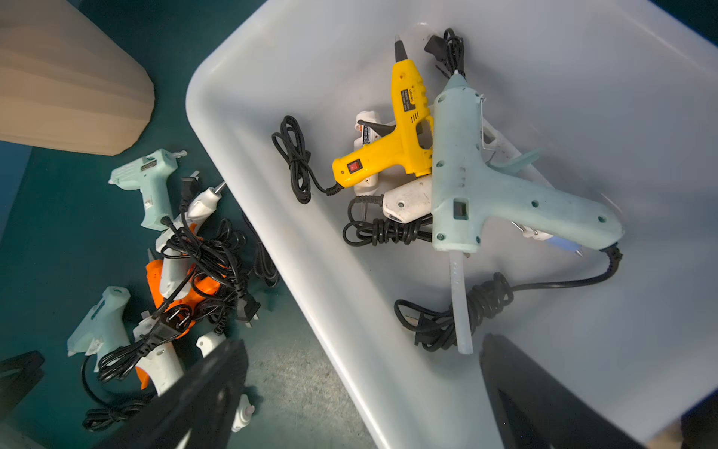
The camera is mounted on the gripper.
> What distance separates point (67,229) from the camera?
[A] 1795 millimeters
[B] 3786 millimeters
[C] 851 millimeters
[D] 404 millimeters
[D]
> What distance separates point (199,318) from point (415,171)?
[A] 299 millimeters
[B] 196 millimeters
[A]
> What's the range from the camera to point (260,132)?
[A] 135 millimeters
[B] 287 millimeters
[B]
